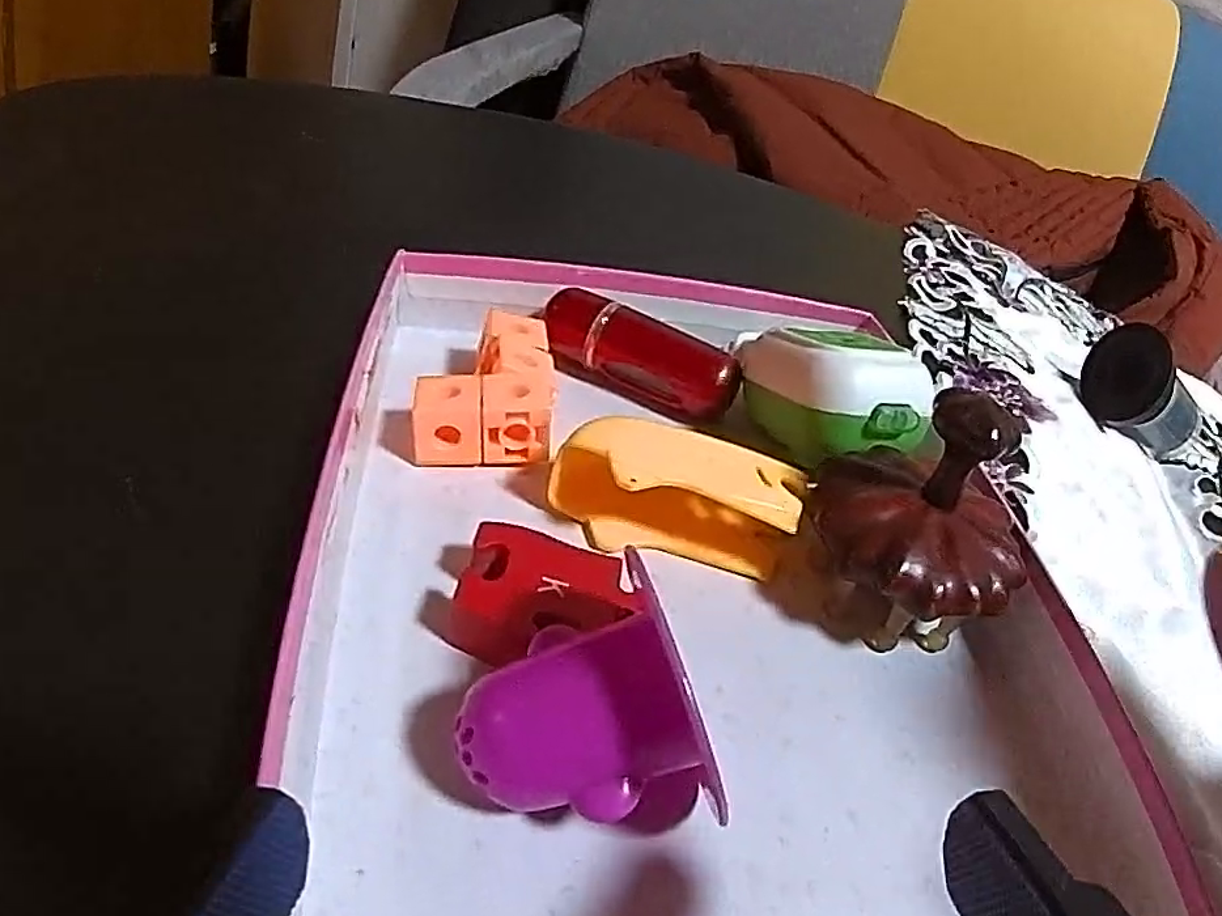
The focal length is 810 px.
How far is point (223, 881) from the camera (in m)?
0.082
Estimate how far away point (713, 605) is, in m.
0.212
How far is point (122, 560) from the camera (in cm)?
18.4
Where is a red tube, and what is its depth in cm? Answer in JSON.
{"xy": [605, 342], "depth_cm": 26.5}
